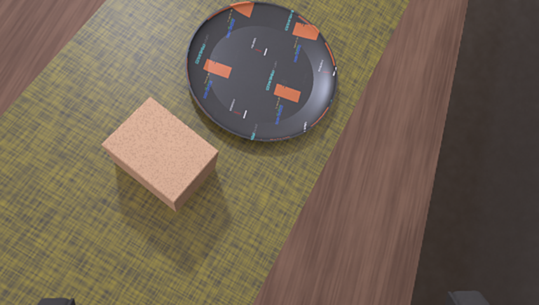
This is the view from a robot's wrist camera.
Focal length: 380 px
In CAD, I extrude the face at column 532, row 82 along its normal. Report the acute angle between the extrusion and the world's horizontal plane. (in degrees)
0 deg.
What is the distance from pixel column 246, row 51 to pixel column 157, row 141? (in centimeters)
15.2cm.
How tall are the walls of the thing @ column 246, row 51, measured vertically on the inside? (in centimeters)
1.1cm.
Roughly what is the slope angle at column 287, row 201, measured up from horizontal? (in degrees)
0 deg.
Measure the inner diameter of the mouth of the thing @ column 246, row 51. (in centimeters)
15.4cm.
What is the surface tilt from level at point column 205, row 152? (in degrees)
0 deg.
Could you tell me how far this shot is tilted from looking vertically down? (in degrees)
20 deg.
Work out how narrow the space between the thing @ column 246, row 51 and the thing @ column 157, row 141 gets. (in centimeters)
3.1cm.
